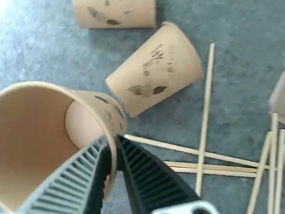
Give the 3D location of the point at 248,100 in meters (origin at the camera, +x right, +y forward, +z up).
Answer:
(0.133, 0.300, 0.008)

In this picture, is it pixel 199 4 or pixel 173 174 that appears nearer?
pixel 173 174

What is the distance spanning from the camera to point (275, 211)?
0.282 m

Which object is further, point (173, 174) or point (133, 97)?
point (133, 97)

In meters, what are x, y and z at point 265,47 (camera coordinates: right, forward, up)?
(0.160, 0.313, 0.078)

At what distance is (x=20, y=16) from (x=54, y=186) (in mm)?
287

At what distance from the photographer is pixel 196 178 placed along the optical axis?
0.925 ft

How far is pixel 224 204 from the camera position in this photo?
0.286 metres

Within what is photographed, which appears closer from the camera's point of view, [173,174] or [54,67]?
[173,174]

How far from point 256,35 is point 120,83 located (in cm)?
19.8

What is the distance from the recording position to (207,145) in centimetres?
29.0

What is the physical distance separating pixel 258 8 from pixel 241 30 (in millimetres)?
41

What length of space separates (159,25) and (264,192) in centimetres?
24.5

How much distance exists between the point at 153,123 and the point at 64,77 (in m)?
0.126

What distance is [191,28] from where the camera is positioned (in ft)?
1.025

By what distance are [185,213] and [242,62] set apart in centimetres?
27.4

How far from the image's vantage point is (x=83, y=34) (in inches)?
11.82

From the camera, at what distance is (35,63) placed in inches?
11.43

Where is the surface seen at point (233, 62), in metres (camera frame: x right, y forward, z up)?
(0.117, 0.306, 0.057)

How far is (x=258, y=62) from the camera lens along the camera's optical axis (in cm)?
30.9

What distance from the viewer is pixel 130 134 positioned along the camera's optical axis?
28.8 cm
